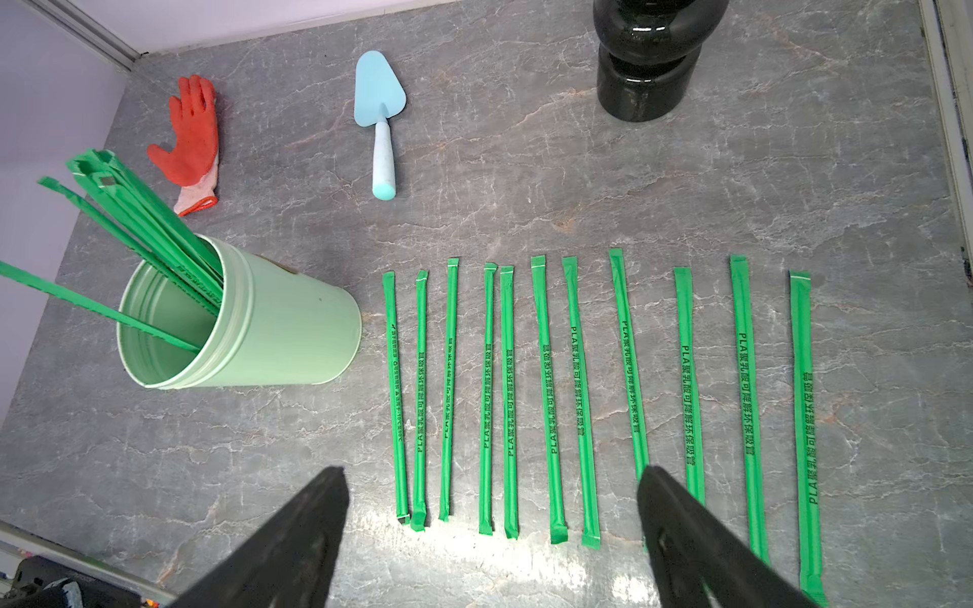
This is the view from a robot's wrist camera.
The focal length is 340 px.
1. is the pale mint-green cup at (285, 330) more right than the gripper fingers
No.
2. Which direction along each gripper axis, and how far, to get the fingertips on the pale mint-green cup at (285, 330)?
177 mm to the left; 68 mm down; 186 mm forward.
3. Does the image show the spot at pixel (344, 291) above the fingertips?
Yes.
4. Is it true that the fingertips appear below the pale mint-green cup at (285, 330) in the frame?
Yes.
